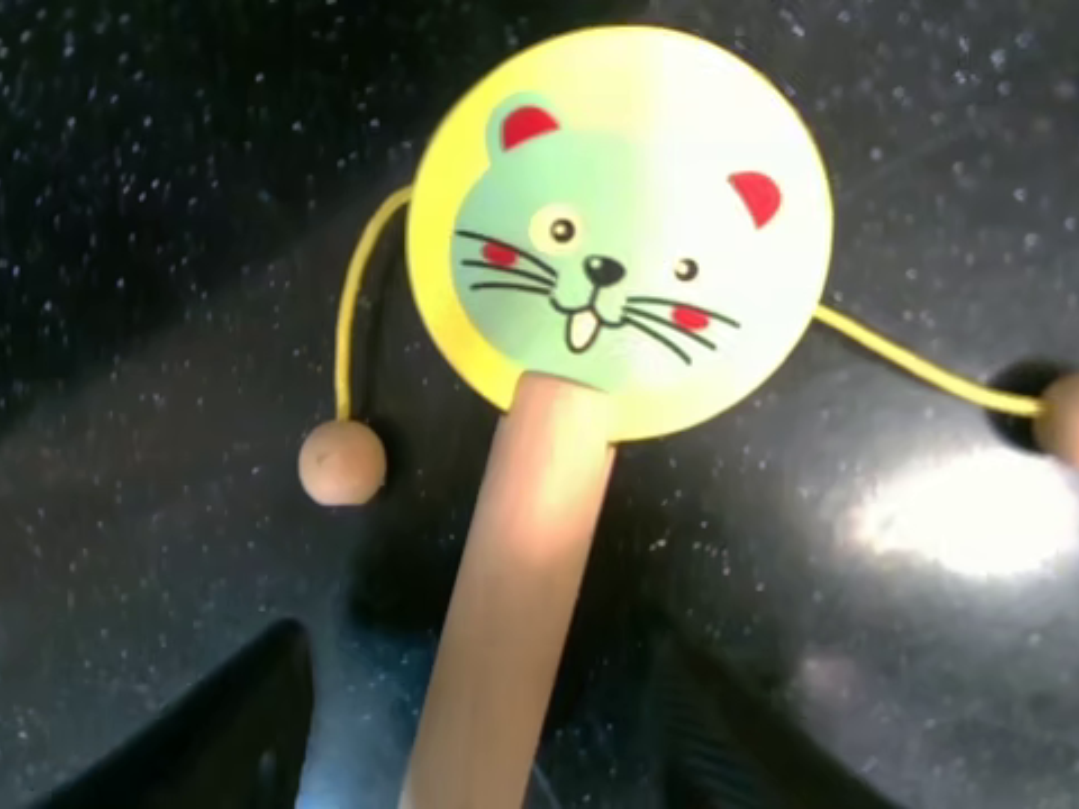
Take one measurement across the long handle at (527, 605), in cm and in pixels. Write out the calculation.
Real size ~ 1.4 cm
Endpoints: (456, 587), (569, 617)
Size in the image = sqrt((569 - 456)**2 + (617 - 587)**2) = 117 px
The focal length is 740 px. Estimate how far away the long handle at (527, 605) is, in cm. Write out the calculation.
Distance from the camera = focal length * real size / size in the image = 740 * 1.4 / 117 = 8.9 cm
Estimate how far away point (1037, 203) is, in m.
0.089
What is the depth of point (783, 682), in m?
0.097
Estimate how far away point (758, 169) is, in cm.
8.1
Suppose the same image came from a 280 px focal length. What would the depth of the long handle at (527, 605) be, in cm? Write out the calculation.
Distance from the camera = focal length * real size / size in the image = 280 * 1.4 / 117 = 3.4 cm
